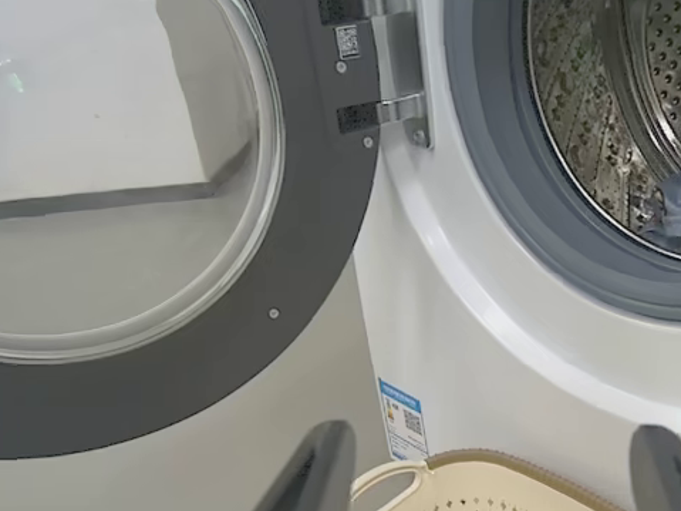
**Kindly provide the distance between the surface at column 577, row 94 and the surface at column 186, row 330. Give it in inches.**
16.7 inches

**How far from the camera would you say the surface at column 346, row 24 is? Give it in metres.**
0.498 metres

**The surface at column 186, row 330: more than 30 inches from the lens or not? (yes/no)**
no

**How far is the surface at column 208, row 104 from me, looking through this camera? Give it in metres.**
0.472 metres

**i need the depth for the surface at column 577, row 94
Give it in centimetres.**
66.6 centimetres

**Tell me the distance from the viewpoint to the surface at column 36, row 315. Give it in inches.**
18.5 inches

